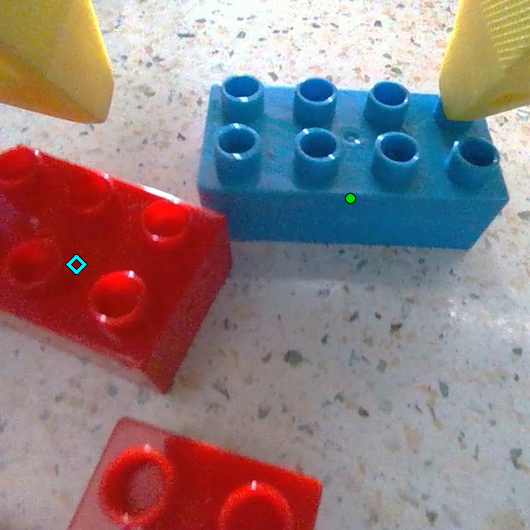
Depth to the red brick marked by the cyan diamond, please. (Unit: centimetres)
7.3
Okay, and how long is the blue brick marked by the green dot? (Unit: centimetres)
6.0
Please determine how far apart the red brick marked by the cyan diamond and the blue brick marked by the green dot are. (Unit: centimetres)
5.2
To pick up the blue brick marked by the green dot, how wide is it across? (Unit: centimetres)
3.6
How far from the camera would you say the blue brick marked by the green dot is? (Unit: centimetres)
8.7
